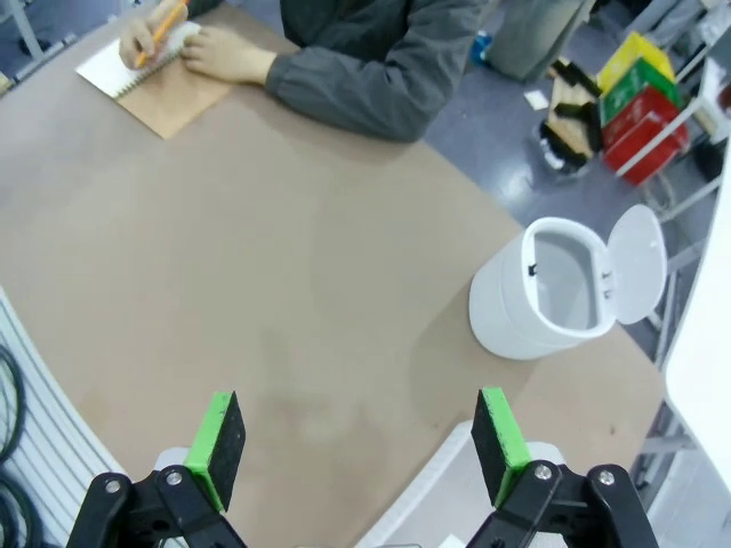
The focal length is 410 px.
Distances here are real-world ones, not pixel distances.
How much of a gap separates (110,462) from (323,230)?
1.530ft

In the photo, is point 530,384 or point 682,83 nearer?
point 530,384

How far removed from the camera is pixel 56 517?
44.2cm

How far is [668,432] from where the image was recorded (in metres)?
1.496

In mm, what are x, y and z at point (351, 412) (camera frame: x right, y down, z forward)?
(-17, 144, 454)

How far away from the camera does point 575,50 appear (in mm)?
2323

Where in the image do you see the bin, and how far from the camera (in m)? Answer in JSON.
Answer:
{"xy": [548, 292], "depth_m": 0.525}

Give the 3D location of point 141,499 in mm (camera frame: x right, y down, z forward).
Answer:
(-56, 54, 83)

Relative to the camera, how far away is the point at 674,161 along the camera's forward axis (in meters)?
2.144

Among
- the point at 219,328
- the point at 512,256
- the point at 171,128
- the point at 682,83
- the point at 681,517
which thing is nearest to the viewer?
the point at 512,256

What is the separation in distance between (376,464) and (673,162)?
111.83 inches

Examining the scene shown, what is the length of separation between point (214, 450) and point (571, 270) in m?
0.484

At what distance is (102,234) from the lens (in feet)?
1.517

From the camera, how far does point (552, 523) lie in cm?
8.6

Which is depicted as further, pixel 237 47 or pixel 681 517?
pixel 681 517

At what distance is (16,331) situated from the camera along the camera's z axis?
0.523 m

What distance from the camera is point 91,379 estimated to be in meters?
0.407

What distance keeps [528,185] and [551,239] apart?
4.878ft
